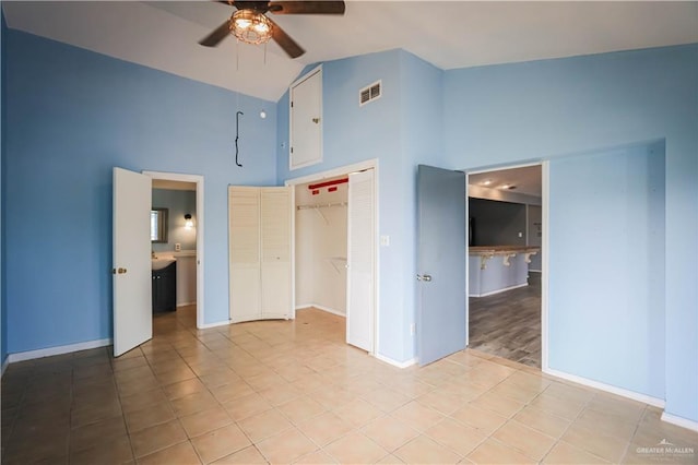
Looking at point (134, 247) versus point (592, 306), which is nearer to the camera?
point (592, 306)

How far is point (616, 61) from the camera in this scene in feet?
8.53

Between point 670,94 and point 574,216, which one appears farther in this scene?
point 574,216

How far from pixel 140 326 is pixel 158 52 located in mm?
3452

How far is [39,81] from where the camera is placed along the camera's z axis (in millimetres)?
3599

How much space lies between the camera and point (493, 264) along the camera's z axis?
7080mm

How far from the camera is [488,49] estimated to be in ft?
10.0

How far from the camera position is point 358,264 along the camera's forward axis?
3.84 metres

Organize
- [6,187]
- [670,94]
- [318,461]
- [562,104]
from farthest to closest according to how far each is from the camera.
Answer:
[6,187], [562,104], [670,94], [318,461]

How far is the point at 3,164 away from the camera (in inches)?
133

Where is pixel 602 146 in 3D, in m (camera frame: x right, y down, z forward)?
(2.12, -0.72, 2.68)

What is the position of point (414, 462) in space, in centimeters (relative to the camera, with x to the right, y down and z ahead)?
(39, 138, 192)

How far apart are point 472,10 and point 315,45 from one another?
1904 millimetres

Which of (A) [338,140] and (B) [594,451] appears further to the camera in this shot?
(A) [338,140]

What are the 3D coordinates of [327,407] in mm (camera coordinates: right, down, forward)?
(-173, 1394, 2545)

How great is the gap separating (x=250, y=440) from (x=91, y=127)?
4.02 m

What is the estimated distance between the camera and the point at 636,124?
250cm

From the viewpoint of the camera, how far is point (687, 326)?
2228 millimetres

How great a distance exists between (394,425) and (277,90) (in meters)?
4.80

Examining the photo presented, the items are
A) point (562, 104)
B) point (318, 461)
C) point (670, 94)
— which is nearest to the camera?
point (318, 461)

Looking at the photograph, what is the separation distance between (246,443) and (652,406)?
10.2 ft

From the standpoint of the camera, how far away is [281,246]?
5057 mm

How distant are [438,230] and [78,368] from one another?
403 cm
